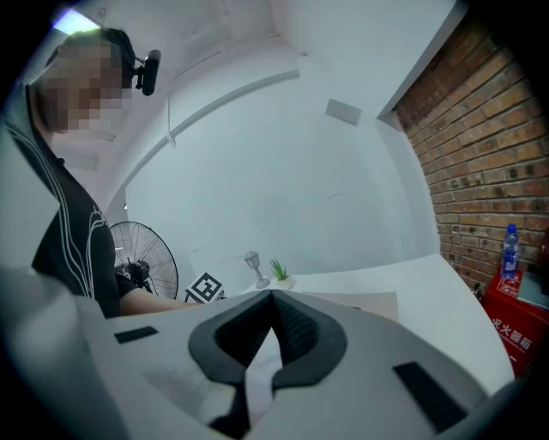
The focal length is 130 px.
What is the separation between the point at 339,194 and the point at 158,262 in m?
1.32

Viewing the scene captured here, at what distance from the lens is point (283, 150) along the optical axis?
2.467 ft

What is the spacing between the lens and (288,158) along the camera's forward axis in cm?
75.0

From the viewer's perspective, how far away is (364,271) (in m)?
0.39

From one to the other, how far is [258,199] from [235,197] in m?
0.16

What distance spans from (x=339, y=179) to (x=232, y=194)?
675 mm

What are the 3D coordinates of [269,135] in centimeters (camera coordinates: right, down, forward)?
(-3.3, -56.6, 76.0)

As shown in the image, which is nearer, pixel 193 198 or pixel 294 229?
pixel 294 229

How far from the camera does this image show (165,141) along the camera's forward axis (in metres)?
0.87

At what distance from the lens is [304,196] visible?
74.5cm

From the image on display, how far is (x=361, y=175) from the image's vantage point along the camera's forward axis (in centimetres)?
68.0

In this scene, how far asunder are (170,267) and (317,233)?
3.440ft

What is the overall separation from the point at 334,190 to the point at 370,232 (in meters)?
0.34

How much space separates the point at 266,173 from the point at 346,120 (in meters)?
0.64

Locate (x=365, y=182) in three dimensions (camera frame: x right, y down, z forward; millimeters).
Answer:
(552, -237, 677)

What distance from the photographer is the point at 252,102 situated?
767 mm

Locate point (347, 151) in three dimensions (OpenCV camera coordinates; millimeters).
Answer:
(454, -435, 688)

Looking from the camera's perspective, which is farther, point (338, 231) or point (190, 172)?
point (190, 172)

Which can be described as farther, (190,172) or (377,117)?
(190,172)

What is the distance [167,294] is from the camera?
72.6cm

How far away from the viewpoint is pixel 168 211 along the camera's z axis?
90.2cm
